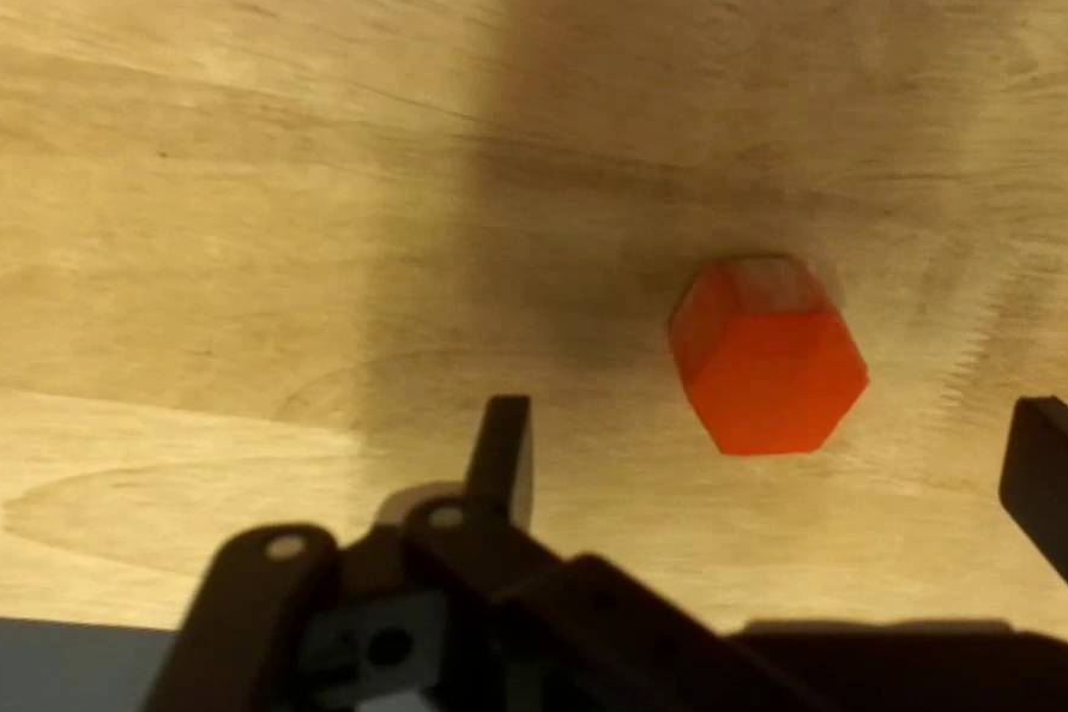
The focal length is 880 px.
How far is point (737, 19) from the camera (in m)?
0.17
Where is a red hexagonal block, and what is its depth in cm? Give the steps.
Pixel: (762, 347)
Edge pixels: (714, 263), (813, 449)
Span in pixels = √((813 - 714)² + (449 - 263)²) = 211 px
Actual span ≈ 4.5 cm
Distance = focal length · actual span / span in pixels = 880 · 4.5 / 211 = 18.8 cm
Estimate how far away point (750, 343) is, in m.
0.17
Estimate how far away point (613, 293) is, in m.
0.20
